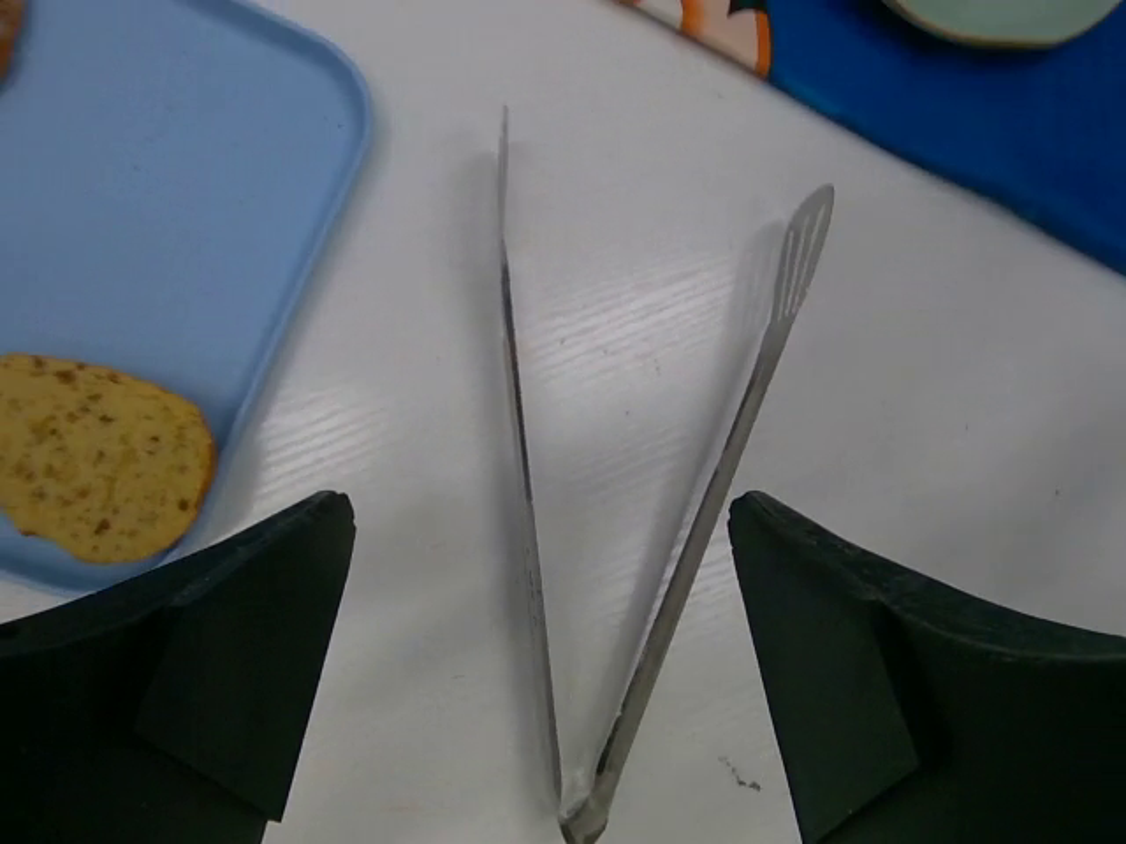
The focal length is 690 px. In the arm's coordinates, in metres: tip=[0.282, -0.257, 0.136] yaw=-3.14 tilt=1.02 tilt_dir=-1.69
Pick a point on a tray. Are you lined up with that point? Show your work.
Tray: at (176, 194)
Where the gripper would land, going straight down: (493, 510)
Error right in the picture ≈ -0.119 m
Error up in the picture ≈ 0.116 m
Picture right, in the arm's axes = (cos(yaw), sin(yaw)) = (cos(-3.14), sin(-3.14)) = (-1.000, -0.002)
Picture up, in the arm's axes = (-sin(yaw), cos(yaw)) = (0.002, -1.000)
Move = error right × picture right + error up × picture up = -0.119 × (-1.000, -0.002) + 0.116 × (0.002, -1.000) = (0.119, -0.116) m
Target = tip + move = (0.282, -0.257) + (0.119, -0.116) = (0.401, -0.373) m
Length of the move = √(0.119² + (-0.116)²) = 0.166 m
Lined up (within 0.02 m)? 0.166 ≥ 0.02, so no
